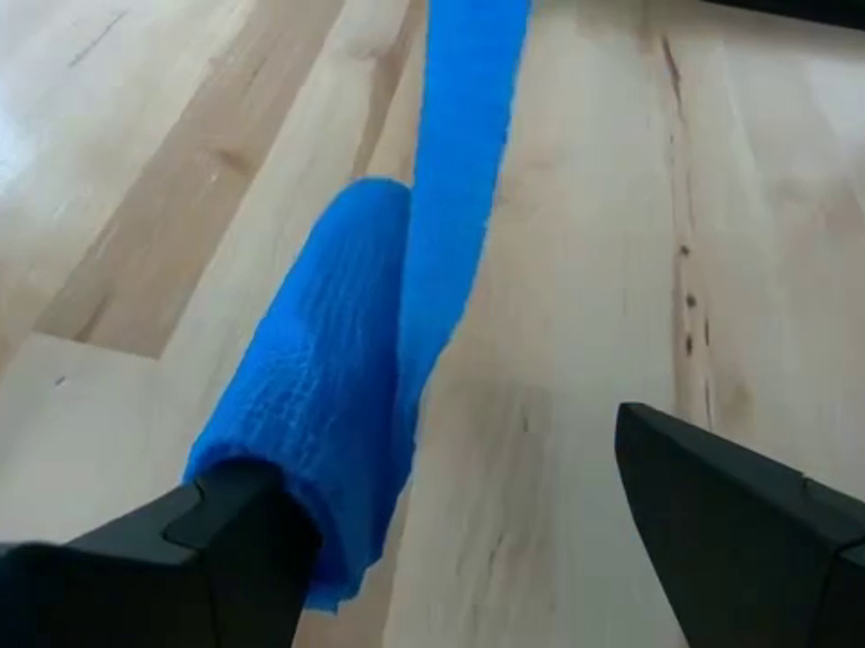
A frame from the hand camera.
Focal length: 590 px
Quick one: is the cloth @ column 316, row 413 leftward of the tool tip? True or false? True
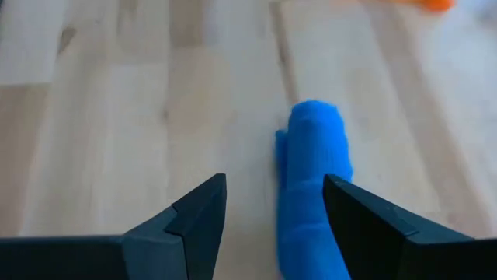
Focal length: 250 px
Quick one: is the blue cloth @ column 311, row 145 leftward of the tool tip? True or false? False
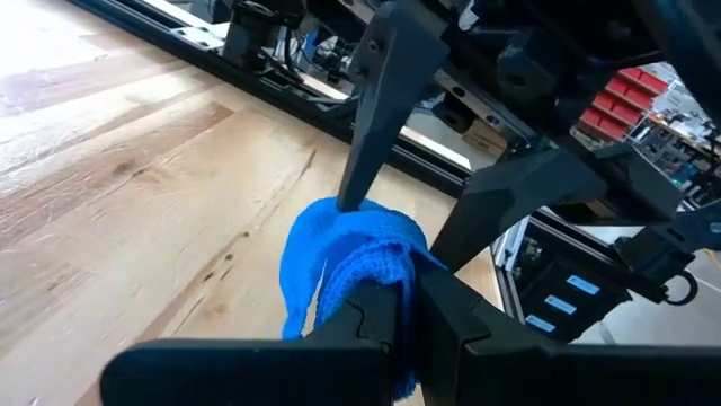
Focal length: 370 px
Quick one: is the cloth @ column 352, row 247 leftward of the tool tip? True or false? True
